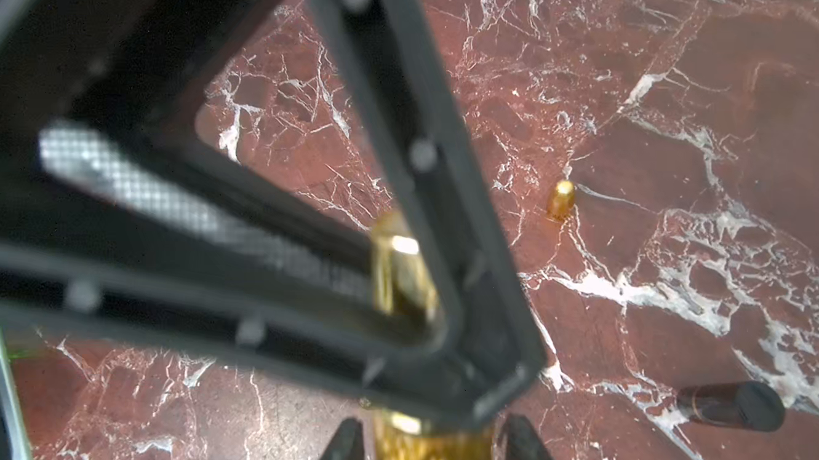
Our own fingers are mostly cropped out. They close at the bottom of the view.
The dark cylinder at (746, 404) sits 17.6 cm from the gripper's fingertips.
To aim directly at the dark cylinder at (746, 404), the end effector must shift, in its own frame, down.
